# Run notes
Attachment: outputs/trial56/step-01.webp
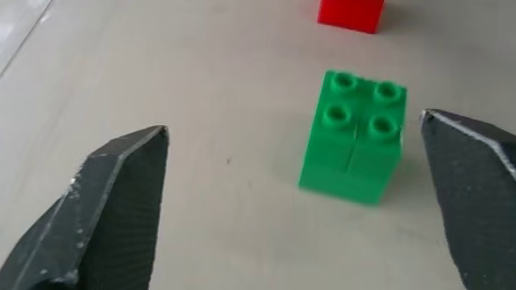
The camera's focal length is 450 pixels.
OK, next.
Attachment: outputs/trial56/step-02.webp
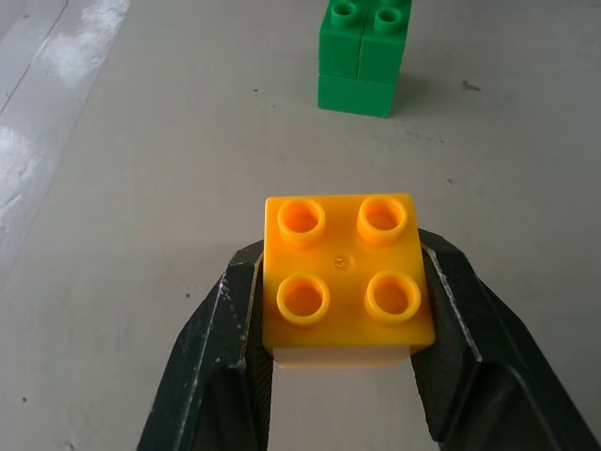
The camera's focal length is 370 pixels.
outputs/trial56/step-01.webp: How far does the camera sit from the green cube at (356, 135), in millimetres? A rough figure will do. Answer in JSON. {"result_mm": 153}
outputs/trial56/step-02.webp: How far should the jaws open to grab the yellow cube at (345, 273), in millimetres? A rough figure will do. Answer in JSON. {"result_mm": 33}
